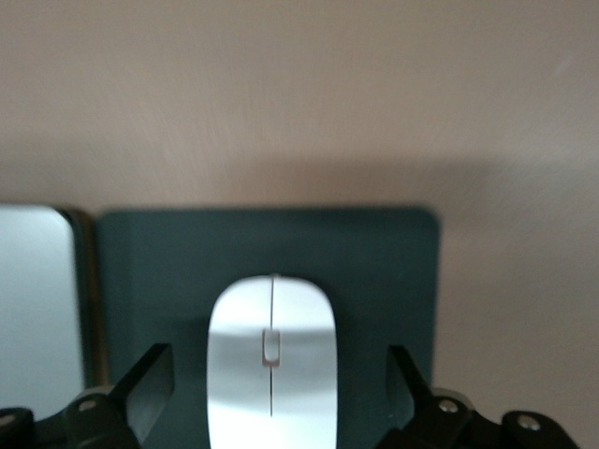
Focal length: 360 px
Question: So is the spot at <65, 333> further from the camera than 8 centimetres, would you say? Reply YES or NO.
Answer: YES

Question: is the spot at <103, 423> closer than 5.3 centimetres to the camera
Reply YES or NO.
Answer: NO

Question: What's the range from the camera to the spot at <364, 398>? Reply in plain English.
Answer: Roughly 18.2 centimetres from the viewpoint.

Question: distance camera the mouse located at <272, 359>
Reply in plain English.
Answer: Estimated at 15.5 centimetres.

Question: the depth at the spot at <285, 271>? Reply in plain English.
Answer: Depth: 17.0 centimetres.

Question: What is the distance between the camera and the spot at <456, 371>? Reply in plain English.
Answer: It's roughly 18.0 centimetres from the lens.

Question: Depth reading at the spot at <334, 79>? Reply in plain English.
Answer: Estimated at 15.7 centimetres.

